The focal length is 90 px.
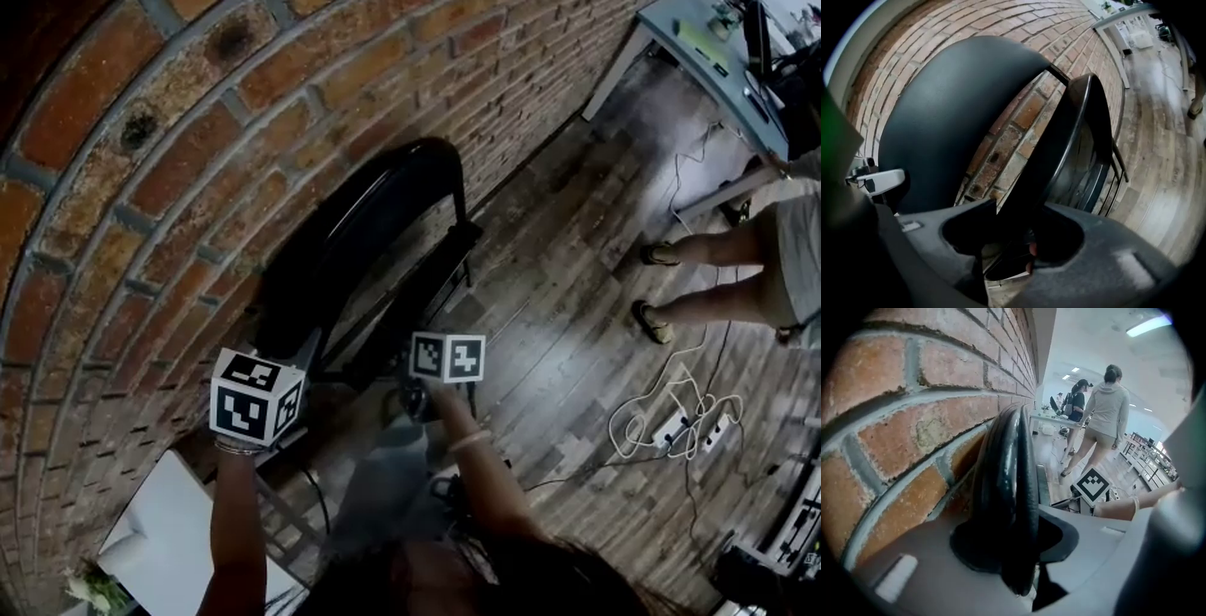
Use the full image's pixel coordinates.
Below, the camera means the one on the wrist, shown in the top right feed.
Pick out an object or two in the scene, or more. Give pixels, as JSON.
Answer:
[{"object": "seat", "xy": [1062, 156]}, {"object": "backrest", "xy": [946, 120]}]

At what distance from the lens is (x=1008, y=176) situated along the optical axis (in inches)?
10.29

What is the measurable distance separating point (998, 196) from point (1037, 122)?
251mm

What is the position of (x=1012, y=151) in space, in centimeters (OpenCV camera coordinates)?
(-0.9, -0.7, 24.6)

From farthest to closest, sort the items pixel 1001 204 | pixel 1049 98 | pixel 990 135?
pixel 1001 204
pixel 1049 98
pixel 990 135

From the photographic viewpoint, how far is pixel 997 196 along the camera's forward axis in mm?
264

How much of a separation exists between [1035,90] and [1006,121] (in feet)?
0.41

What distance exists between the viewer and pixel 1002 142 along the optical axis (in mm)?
231

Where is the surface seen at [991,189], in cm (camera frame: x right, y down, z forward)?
(-7.1, 10.2, 25.2)

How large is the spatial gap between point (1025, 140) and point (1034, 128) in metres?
0.04

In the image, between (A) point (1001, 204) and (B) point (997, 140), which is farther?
(A) point (1001, 204)

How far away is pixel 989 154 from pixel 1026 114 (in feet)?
0.47

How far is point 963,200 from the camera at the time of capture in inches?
9.13

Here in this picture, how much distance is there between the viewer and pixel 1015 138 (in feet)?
0.79

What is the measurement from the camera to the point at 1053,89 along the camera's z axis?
0.24 meters

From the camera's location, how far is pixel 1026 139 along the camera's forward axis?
0.25 meters

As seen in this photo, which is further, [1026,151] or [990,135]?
[1026,151]

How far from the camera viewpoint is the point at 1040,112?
244 millimetres
